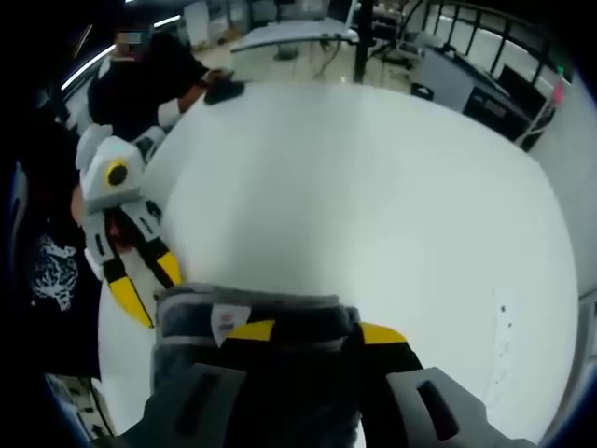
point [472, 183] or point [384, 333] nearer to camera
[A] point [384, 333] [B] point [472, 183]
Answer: [A]
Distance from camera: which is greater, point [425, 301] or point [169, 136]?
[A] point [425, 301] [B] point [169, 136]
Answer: [B]
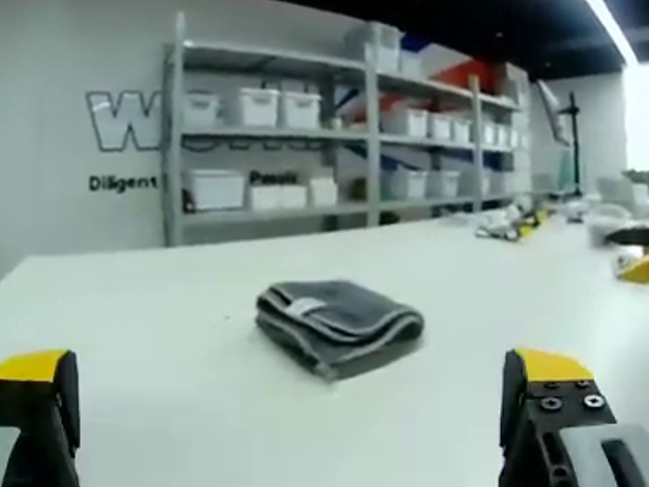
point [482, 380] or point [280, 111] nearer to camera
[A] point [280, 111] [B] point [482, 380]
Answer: [B]
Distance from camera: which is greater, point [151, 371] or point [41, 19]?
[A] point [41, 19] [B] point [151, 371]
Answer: [A]
